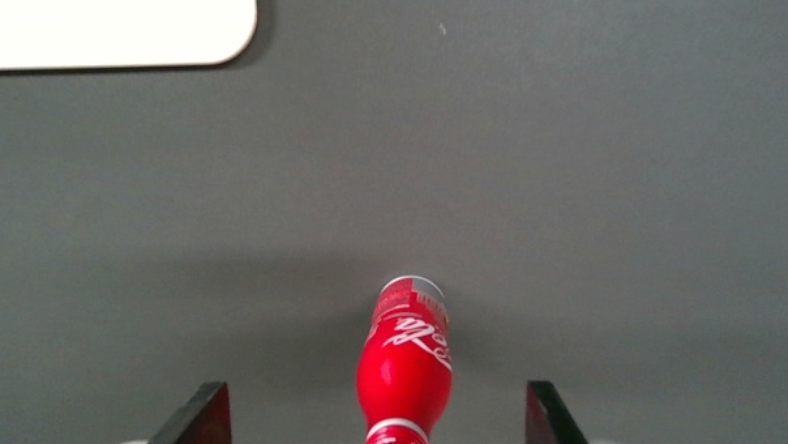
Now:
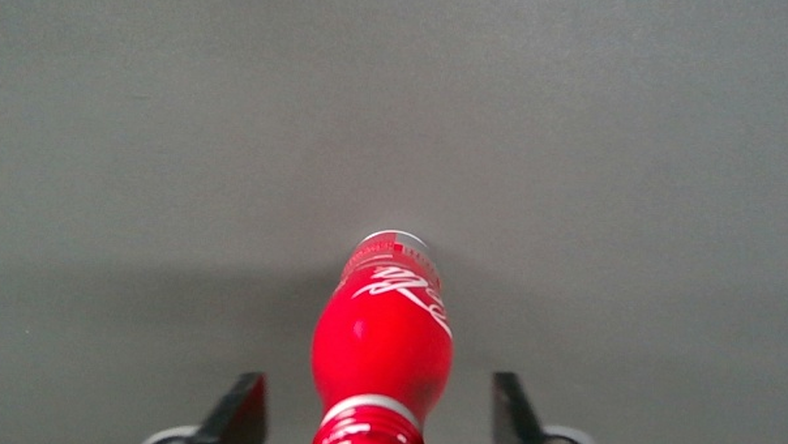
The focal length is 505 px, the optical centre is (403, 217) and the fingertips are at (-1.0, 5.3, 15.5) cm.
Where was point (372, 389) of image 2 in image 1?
[396, 414]
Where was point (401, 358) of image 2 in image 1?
[414, 394]
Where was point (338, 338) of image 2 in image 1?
[374, 376]
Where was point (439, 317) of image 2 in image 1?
[441, 358]
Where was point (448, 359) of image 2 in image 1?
[445, 392]
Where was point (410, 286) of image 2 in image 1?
[421, 336]
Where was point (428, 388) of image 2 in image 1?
[431, 412]
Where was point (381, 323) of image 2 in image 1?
[401, 366]
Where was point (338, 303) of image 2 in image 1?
[372, 349]
